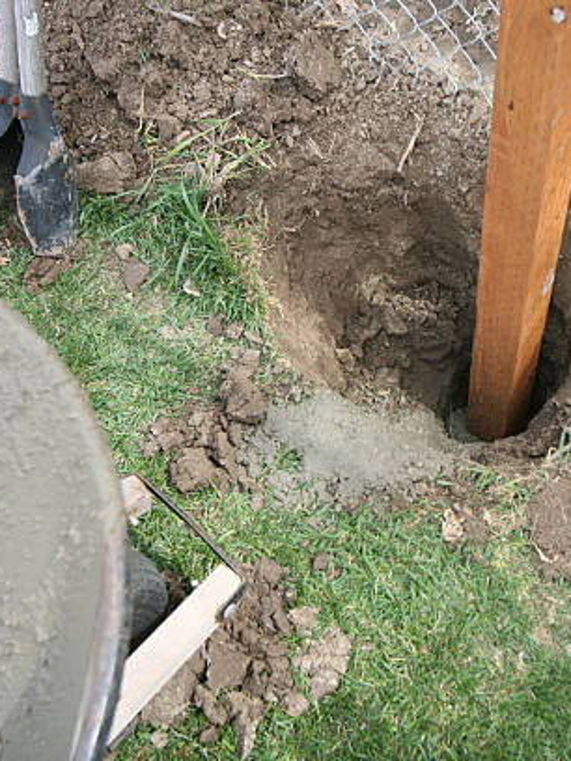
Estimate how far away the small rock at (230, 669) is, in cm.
203.1
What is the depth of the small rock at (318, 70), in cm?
281.6
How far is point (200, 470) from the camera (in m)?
2.301
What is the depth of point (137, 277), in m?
2.676
